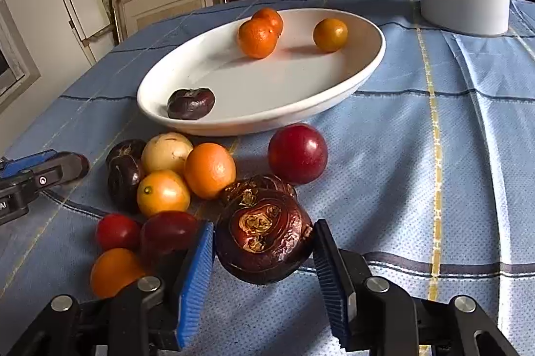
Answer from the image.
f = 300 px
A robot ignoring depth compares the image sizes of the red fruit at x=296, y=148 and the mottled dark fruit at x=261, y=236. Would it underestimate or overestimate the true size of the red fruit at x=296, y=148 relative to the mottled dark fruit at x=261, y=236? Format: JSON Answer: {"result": "underestimate"}
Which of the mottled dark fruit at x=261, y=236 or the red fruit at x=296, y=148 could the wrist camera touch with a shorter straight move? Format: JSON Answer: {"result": "the mottled dark fruit"}
